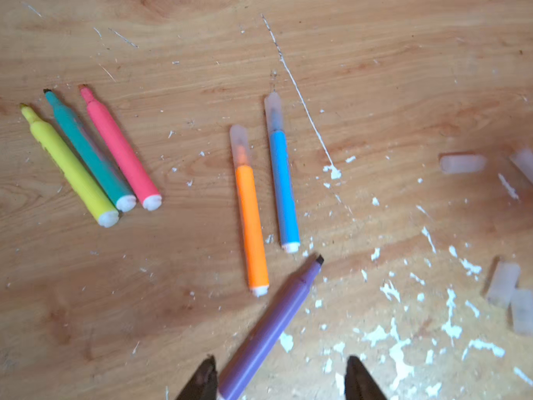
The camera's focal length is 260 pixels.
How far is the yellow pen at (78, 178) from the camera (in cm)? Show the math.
True size: about 12.3 cm
Edge pixels: (22, 104), (113, 224)
Apparent size = sqrt((113 - 22)^2 + (224 - 104)^2) = 151 px
Distance from the camera = focal length * true size / apparent size = 260 * 12.3 / 151 = 21.2 cm
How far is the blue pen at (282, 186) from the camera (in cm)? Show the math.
True size: about 13.6 cm
Edge pixels: (271, 93), (291, 253)
Apparent size = sqrt((291 - 271)^2 + (253 - 93)^2) = 161 px
Distance from the camera = focal length * true size / apparent size = 260 * 13.6 / 161 = 22.0 cm
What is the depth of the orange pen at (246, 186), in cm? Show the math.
True size: about 13.5 cm
Edge pixels: (239, 125), (260, 296)
Apparent size = sqrt((260 - 239)^2 + (296 - 125)^2) = 172 px
Distance from the camera = focal length * true size / apparent size = 260 * 13.5 / 172 = 20.4 cm
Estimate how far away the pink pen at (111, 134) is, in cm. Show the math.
True size: about 12.2 cm
Edge pixels: (81, 85), (156, 209)
Apparent size = sqrt((156 - 81)^2 + (209 - 85)^2) = 145 px
Distance from the camera = focal length * true size / apparent size = 260 * 12.2 / 145 = 21.9 cm
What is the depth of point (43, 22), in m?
0.243
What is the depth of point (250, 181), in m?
0.215
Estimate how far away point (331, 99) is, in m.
0.256
